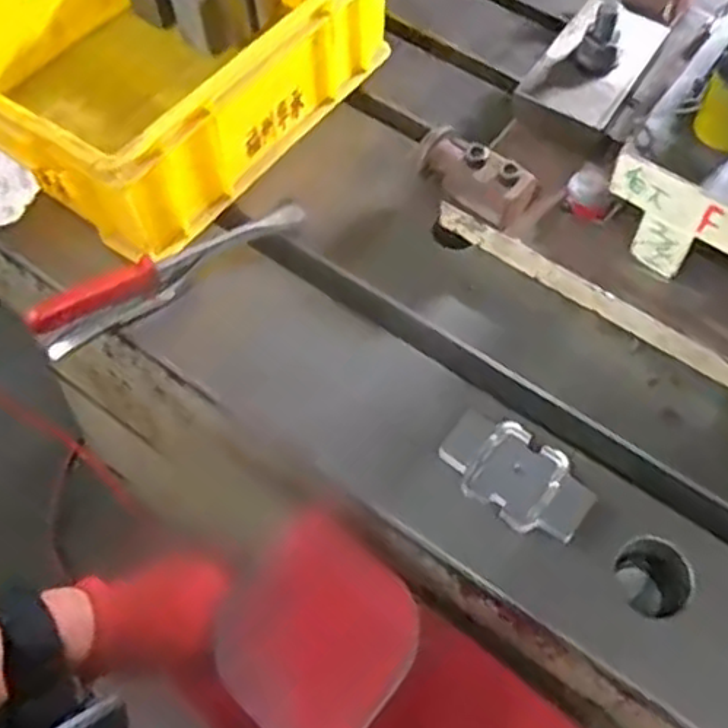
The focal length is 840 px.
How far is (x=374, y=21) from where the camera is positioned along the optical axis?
75.2cm

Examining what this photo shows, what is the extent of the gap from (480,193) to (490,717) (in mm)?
374

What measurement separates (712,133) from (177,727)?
0.51 m

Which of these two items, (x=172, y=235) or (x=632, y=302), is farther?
(x=172, y=235)

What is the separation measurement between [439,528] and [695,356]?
9.01 inches

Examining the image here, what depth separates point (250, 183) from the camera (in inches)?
28.75

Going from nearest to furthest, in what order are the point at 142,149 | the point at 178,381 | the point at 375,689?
1. the point at 375,689
2. the point at 142,149
3. the point at 178,381

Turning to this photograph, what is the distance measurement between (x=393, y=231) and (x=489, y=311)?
11.5 centimetres

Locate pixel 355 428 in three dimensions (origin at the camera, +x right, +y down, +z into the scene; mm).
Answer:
(-4, 45, 625)

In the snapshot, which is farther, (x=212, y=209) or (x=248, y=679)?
(x=212, y=209)

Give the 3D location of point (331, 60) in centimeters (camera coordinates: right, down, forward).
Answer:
(-2.7, -26.8, 72.9)

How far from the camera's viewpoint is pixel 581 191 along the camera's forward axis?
2.128 ft

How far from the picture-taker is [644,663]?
1.890ft

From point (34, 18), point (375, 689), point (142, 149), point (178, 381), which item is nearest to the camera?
point (375, 689)

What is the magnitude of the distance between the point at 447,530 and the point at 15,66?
22.69 inches

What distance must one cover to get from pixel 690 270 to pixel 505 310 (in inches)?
5.72

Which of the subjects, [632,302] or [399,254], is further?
[399,254]

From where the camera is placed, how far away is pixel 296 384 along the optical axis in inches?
25.61

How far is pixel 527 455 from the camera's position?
23.47 inches

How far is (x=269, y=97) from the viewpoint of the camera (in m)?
0.69

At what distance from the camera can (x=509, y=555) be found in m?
0.60

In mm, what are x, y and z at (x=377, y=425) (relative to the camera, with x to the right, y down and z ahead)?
(11, 43, 620)

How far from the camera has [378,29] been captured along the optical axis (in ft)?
2.50
